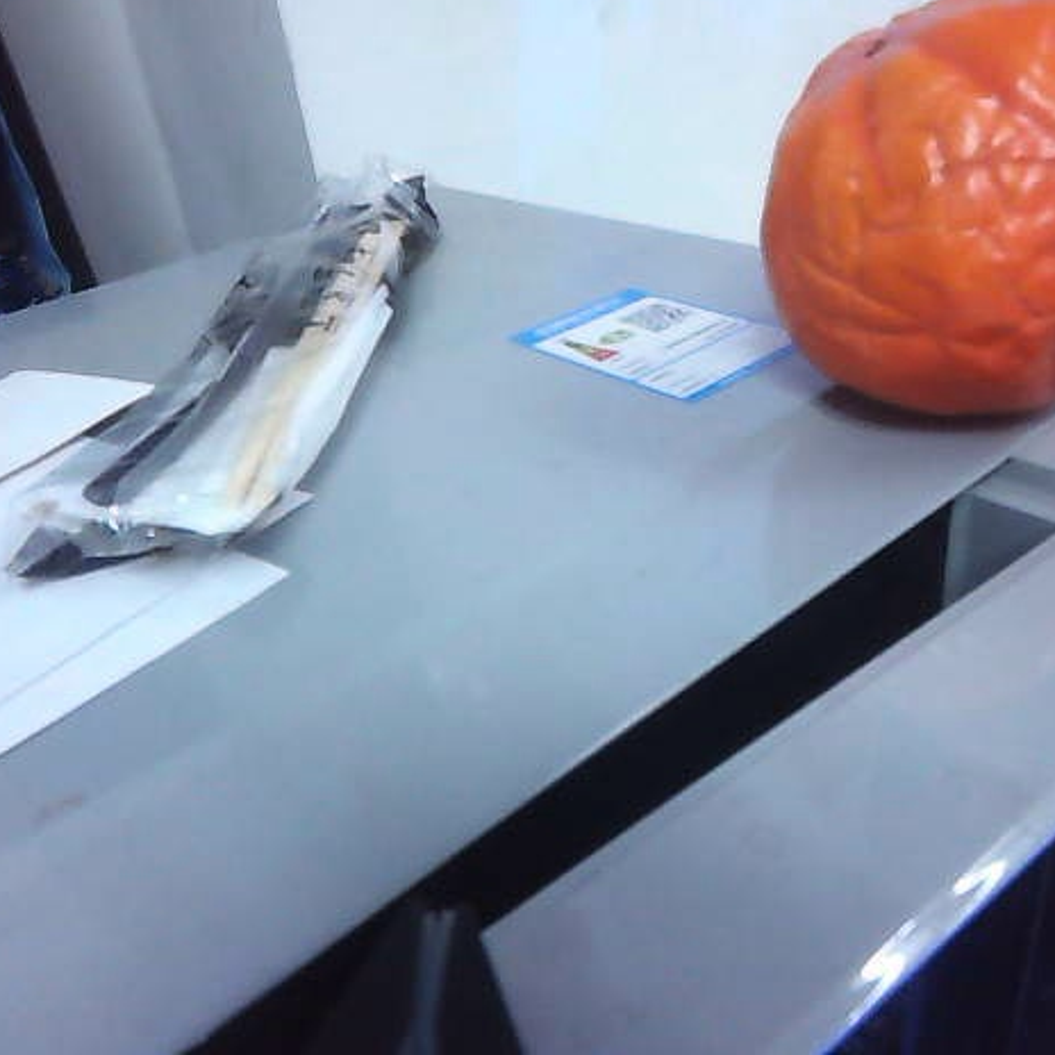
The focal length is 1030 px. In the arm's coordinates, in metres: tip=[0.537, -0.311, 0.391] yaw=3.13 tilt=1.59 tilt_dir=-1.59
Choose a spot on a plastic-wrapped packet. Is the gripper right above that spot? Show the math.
Plastic-wrapped packet: at (255, 385)
Spot straight below the gripper: (474, 1052)
Gap right in the image ~ -0.055 m
Gap up in the image ~ 0.152 m
Image right, in the arm's axes = (cos(yaw), sin(yaw)) = (cos(3.13), sin(3.13)) = (-1.000, 0.012)
Image up, in the arm's axes = (-sin(yaw), cos(yaw)) = (-0.012, -1.000)
Move = gap right * image right + gap up * image up = -0.055 * (-1.000, 0.012) + 0.152 * (-0.012, -1.000) = (0.053, -0.153) m
Goal = tip + move = (0.537, -0.311) + (0.053, -0.153) = (0.590, -0.464) m
Length of the move = sqrt(0.053**2 + (-0.153)**2) = 0.162 m
Lined up (within 0.02 m)? 0.162 >= 0.02, so no
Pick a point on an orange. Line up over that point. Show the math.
Orange: at (983, 192)
Spot straight below the gripper: (474, 1052)
Gap right in the image ~ 0.085 m
Gap up in the image ~ 0.100 m
Image right, in the arm's axes = (cos(yaw), sin(yaw)) = (cos(3.13), sin(3.13)) = (-1.000, 0.012)
Image up, in the arm's axes = (-sin(yaw), cos(yaw)) = (-0.012, -1.000)
Move = gap right * image right + gap up * image up = 0.085 * (-1.000, 0.012) + 0.100 * (-0.012, -1.000) = (-0.086, -0.099) m
Goal = tip + move = (0.537, -0.311) + (-0.086, -0.099) = (0.451, -0.410) m
Length of the move = sqrt((-0.086)**2 + (-0.099)**2) = 0.131 m
Already lined up (within 0.02 m)? 0.131 >= 0.02, so no
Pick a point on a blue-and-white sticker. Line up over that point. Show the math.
Blue-and-white sticker: at (653, 344)
Spot straight below the gripper: (474, 1052)
Gap right in the image ~ 0.036 m
Gap up in the image ~ 0.176 m
Image right, in the arm's axes = (cos(yaw), sin(yaw)) = (cos(3.13), sin(3.13)) = (-1.000, 0.012)
Image up, in the arm's axes = (-sin(yaw), cos(yaw)) = (-0.012, -1.000)
Move = gap right * image right + gap up * image up = 0.036 * (-1.000, 0.012) + 0.176 * (-0.012, -1.000) = (-0.038, -0.176) m
Goal = tip + move = (0.537, -0.311) + (-0.038, -0.176) = (0.499, -0.487) m
Length of the move = sqrt((-0.038)**2 + (-0.176)**2) = 0.180 m
Already lined up (within 0.02 m)? 0.180 >= 0.02, so no
